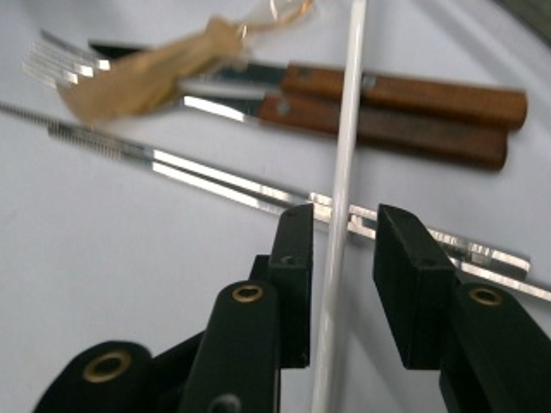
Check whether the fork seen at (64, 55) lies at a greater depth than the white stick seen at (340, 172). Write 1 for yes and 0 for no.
1
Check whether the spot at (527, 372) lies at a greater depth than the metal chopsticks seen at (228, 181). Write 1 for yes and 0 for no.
0
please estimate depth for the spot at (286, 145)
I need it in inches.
6.2 inches.
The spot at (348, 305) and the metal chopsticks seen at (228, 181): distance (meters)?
0.068 meters.
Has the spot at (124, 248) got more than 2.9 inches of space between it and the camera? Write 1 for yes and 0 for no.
1
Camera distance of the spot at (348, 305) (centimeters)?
12.8 centimeters.
